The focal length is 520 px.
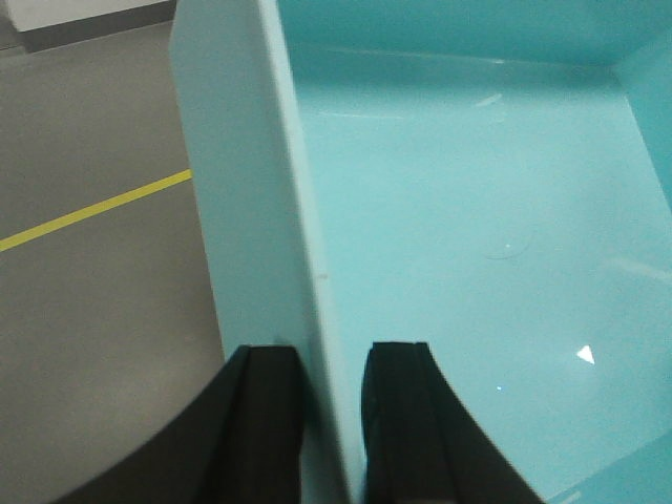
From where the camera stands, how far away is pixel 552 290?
258 millimetres

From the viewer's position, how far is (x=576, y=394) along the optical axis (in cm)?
25.0

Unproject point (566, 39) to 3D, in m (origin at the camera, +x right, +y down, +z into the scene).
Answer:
(0.132, -0.102, 0.280)

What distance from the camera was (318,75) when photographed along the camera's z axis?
229 millimetres

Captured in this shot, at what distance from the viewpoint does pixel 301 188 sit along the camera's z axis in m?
0.111

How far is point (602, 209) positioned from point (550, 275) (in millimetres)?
58

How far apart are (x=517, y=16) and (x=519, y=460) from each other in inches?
8.18

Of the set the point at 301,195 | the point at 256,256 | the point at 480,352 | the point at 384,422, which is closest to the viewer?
the point at 384,422

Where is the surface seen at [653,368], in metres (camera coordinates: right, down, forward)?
(0.177, 0.074, 0.276)

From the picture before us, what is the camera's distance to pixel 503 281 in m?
0.246

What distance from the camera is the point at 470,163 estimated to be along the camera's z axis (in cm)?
25.2

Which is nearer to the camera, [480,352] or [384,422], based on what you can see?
[384,422]

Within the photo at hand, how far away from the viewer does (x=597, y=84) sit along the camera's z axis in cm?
30.4

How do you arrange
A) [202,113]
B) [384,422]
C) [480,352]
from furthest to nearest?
[480,352], [202,113], [384,422]

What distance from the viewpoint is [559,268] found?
26.2 centimetres

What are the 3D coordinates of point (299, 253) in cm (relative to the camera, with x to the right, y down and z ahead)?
(-0.5, 0.5, 11.4)

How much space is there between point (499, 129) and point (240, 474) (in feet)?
0.755

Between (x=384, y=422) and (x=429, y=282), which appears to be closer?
(x=384, y=422)

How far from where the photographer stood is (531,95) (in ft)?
0.915

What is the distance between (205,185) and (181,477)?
0.474 feet

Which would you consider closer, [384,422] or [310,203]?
[384,422]
